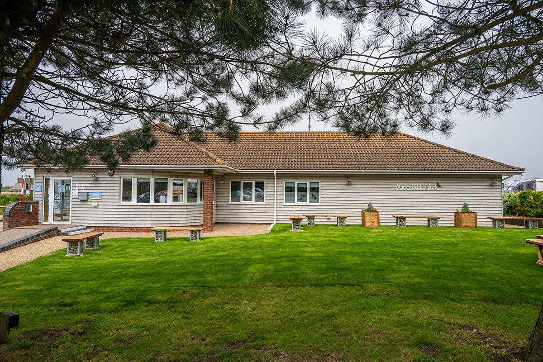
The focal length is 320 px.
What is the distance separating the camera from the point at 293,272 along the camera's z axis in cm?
679

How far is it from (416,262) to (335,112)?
4342mm

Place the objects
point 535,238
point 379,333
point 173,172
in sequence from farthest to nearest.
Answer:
1. point 173,172
2. point 535,238
3. point 379,333

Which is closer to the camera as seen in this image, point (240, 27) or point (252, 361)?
point (240, 27)

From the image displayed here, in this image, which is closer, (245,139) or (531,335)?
(531,335)

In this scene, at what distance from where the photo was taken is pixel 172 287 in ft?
19.6

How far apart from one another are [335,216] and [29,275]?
11464 mm

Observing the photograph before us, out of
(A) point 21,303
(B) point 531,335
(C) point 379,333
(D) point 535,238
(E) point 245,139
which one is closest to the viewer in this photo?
(B) point 531,335

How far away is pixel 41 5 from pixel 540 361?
5.71m

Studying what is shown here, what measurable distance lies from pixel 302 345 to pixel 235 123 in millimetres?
3248

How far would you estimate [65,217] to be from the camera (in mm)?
15547

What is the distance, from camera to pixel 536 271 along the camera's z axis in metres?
6.52

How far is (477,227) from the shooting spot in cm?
1488

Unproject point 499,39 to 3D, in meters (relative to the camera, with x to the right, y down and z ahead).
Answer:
(3.17, -1.97, 4.42)

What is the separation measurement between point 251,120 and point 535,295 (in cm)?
533

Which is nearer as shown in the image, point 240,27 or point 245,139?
point 240,27

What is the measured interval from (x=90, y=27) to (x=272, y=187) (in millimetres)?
13293

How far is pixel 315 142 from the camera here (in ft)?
63.4

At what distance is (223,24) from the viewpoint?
2559mm

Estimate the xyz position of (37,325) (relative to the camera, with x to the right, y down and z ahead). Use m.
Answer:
(-3.19, 1.97, 4.33)

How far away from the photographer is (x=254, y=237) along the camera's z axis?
38.3 ft

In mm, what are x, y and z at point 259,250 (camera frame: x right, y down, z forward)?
(-345, 2013, 9148)

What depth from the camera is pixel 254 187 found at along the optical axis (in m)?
16.9
